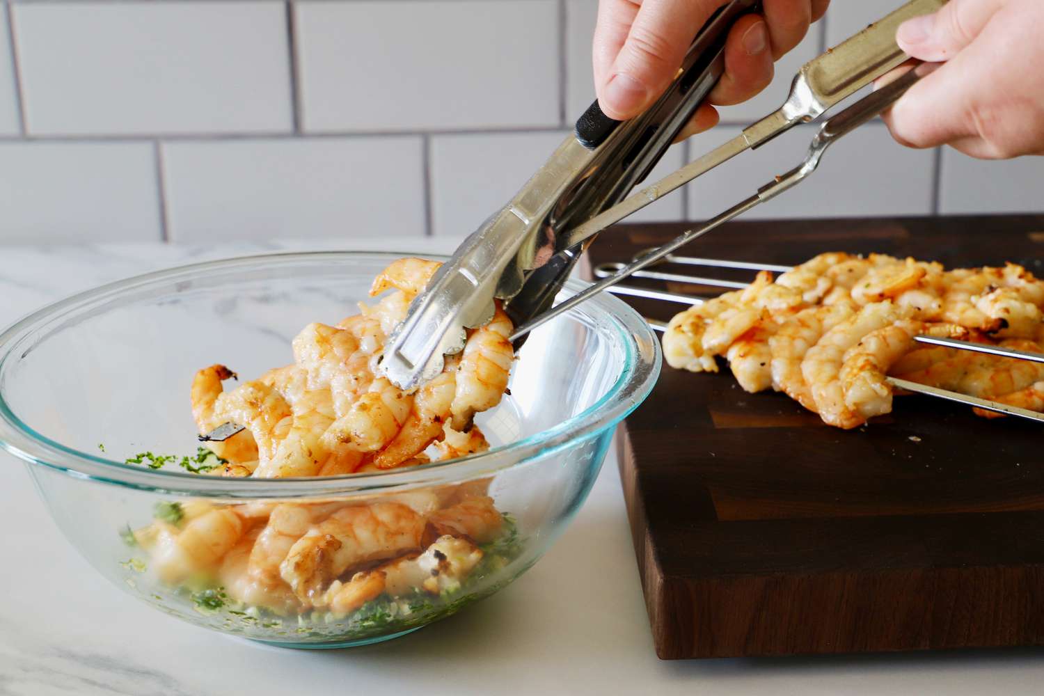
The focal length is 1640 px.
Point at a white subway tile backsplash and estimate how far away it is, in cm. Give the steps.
Pixel: (294, 189)
Endpoints: (167, 191), (422, 187)
Size in the image = sqrt((422 - 167)**2 + (191 - 187)**2) = 255 px
Physical size ~ 16.7 cm
Distance = focal length * physical size / size in the image = 1640 * 16.7 / 255 = 107.4 cm
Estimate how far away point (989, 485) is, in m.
0.57
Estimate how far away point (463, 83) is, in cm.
104.6
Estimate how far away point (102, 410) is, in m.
0.59
